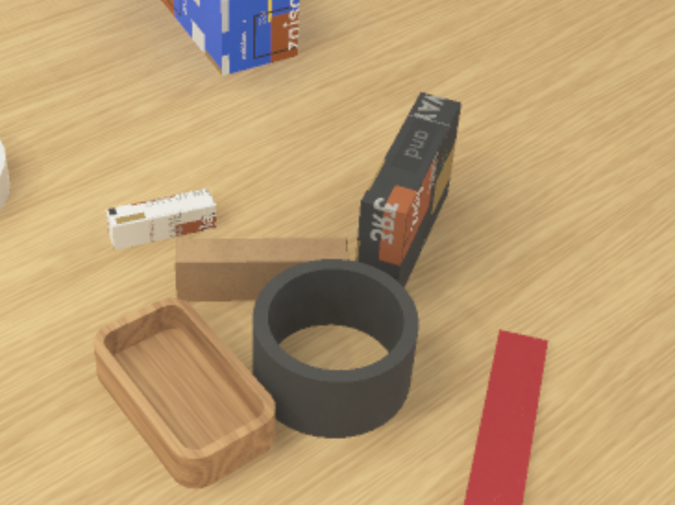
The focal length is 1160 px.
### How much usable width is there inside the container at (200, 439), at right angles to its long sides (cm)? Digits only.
5.0

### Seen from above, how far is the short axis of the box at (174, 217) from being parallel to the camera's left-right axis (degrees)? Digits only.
66

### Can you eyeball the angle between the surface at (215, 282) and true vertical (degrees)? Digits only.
0

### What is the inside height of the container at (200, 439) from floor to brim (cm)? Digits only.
2.0

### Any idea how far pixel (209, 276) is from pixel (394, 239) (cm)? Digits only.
11.4

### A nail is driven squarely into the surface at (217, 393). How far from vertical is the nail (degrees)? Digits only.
1

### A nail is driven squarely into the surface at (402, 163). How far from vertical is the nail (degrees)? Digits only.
0

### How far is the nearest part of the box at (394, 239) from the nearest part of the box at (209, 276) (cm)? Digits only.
0.4

